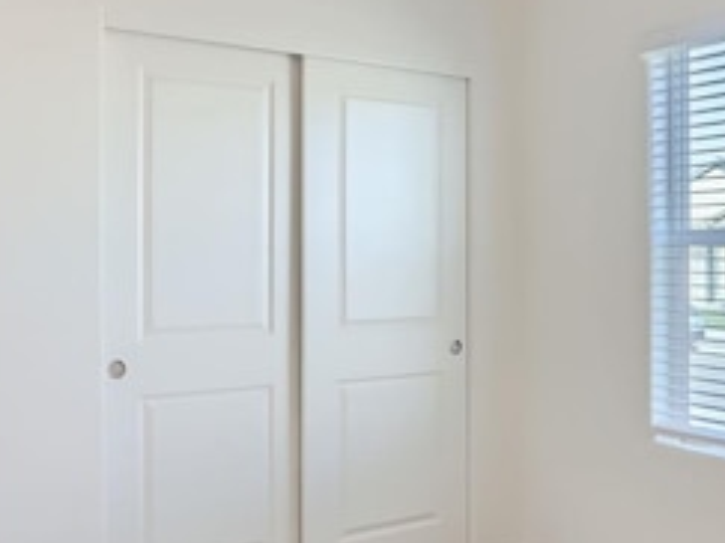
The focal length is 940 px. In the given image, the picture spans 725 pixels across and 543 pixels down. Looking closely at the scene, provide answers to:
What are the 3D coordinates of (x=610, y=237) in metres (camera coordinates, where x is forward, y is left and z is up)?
(3.41, -0.92, 0.13)

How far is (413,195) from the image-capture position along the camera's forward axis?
3.60 metres

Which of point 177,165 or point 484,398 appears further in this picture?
point 484,398

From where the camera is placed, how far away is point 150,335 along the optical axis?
3.09 meters

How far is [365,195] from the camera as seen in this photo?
348 cm

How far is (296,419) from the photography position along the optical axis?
3375mm

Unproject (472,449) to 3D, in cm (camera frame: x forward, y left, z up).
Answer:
(374, -45, -71)

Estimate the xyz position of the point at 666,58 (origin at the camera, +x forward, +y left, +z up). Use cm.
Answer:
(320, -106, 74)

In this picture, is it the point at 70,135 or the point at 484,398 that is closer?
the point at 70,135

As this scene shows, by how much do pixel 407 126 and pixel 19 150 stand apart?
4.70 ft

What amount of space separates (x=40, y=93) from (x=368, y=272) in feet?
4.27

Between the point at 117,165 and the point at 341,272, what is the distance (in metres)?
0.89

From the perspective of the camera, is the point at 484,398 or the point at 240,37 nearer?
the point at 240,37

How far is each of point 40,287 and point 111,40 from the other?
810 millimetres

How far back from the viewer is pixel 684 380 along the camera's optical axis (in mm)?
3165

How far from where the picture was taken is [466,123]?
3.73 meters

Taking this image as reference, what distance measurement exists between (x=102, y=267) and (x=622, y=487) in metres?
1.97

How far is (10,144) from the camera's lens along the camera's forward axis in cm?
278

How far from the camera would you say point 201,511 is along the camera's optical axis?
3190 mm

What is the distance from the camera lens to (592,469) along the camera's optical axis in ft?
11.5

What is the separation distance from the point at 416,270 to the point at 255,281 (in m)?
0.67
